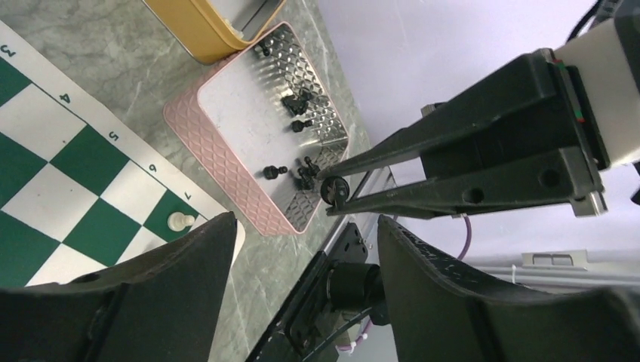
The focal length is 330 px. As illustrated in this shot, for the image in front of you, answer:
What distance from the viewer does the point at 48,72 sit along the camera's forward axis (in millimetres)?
214

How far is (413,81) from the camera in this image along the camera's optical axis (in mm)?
535

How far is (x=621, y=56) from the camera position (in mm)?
132

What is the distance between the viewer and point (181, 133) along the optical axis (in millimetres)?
282

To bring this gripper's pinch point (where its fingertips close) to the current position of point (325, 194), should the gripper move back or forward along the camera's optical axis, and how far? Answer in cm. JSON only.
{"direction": "forward", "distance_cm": 4.2}

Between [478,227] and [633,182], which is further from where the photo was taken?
[478,227]

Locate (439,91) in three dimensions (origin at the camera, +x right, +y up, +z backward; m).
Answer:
(0.196, 0.149, -0.528)

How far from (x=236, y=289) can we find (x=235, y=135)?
0.15m

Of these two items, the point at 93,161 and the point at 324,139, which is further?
the point at 324,139

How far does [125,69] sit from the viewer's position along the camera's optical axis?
0.26 meters

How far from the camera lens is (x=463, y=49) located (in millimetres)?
479

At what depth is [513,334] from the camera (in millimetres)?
50

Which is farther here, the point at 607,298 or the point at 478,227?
the point at 478,227

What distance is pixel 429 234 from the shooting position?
0.70 meters

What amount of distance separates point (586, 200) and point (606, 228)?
1.760ft

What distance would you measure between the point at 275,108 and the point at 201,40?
0.12 m

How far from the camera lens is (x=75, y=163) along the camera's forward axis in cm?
22.0

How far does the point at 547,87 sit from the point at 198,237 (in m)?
0.15

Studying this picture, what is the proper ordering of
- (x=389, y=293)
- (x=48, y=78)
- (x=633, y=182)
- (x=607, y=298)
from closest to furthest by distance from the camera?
(x=607, y=298)
(x=389, y=293)
(x=48, y=78)
(x=633, y=182)

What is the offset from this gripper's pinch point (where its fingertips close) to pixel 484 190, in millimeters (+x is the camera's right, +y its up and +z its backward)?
(86, 14, -7)

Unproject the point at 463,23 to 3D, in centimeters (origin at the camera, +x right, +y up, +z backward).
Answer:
(20.6, 22.8, -46.1)

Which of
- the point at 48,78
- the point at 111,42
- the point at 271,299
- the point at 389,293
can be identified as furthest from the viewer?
the point at 271,299

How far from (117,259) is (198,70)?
0.605 ft

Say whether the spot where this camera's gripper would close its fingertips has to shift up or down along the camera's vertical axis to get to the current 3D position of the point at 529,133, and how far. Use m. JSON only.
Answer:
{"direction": "up", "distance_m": 0.041}

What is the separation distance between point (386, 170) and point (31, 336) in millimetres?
620

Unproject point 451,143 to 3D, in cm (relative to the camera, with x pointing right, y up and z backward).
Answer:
(7.1, 2.1, -17.4)

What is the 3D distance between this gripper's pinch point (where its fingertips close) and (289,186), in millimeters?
253
